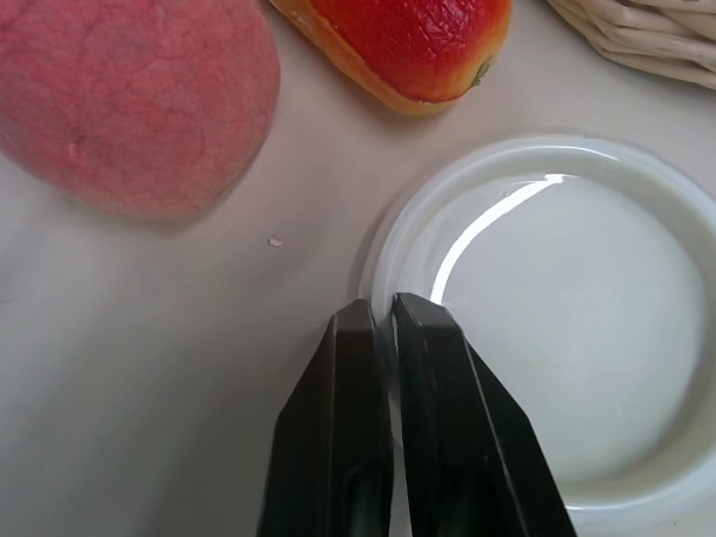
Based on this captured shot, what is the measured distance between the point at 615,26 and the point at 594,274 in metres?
0.075

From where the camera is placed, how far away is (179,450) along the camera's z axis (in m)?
0.094

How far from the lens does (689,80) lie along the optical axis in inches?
5.35

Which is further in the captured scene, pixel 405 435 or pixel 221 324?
pixel 221 324

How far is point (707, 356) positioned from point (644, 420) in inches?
0.91

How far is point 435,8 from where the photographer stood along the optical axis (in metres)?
0.102

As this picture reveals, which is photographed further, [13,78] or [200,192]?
[200,192]

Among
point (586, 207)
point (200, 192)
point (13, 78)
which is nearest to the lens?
point (13, 78)

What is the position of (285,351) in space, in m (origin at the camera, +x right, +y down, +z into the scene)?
(-0.016, 0.019, 0.104)

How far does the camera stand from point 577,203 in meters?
0.120

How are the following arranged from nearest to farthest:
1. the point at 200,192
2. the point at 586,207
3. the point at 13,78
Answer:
the point at 13,78 < the point at 200,192 < the point at 586,207

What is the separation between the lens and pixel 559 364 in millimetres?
108

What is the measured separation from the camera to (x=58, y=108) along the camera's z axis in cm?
7.3

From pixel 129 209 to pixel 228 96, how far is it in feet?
0.098

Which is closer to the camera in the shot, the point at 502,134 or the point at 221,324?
the point at 221,324

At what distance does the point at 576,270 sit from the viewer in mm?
115

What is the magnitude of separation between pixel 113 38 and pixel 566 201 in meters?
0.105

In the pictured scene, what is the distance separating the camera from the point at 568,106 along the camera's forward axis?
0.141 meters

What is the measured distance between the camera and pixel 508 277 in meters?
0.113

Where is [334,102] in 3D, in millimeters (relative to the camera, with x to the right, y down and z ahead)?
(-7, -46, 130)

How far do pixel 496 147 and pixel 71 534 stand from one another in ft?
0.406

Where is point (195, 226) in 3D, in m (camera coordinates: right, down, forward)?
(-0.040, -0.010, 0.113)

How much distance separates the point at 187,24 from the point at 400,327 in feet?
0.224
